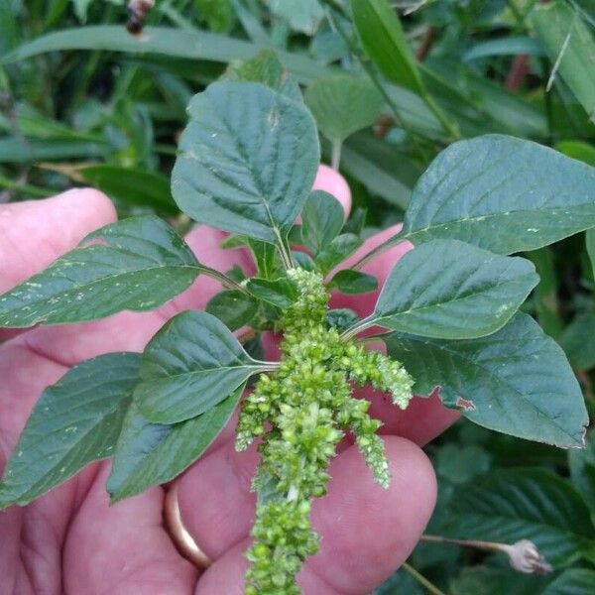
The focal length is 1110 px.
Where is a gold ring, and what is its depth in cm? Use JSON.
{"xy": [181, 531], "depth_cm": 28.9}
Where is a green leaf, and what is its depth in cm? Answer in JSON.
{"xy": [502, 380], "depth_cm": 22.0}
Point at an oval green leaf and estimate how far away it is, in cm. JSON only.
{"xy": [452, 292], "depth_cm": 21.7}
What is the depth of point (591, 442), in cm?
28.9
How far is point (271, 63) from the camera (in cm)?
26.6
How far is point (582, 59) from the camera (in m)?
0.288
